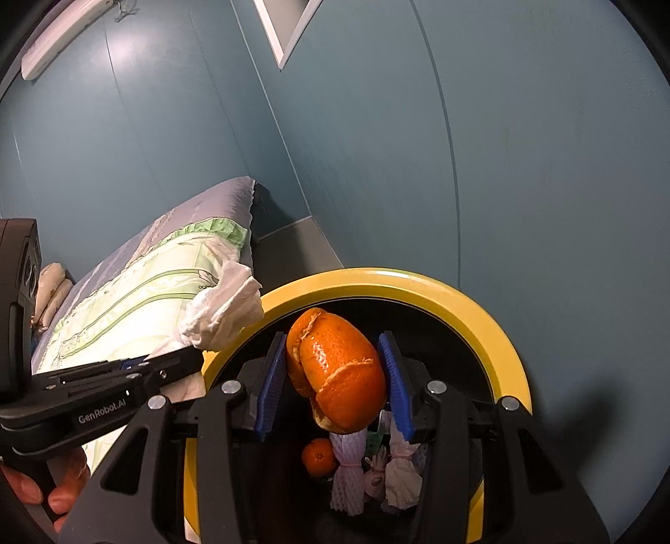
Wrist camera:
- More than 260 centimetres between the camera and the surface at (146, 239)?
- Nope
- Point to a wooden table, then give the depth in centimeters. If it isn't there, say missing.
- missing
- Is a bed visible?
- Yep
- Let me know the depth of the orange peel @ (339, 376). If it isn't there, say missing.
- Approx. 8.6 centimetres
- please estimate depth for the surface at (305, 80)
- Approx. 44.6 centimetres
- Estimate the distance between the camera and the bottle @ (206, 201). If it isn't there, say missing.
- missing
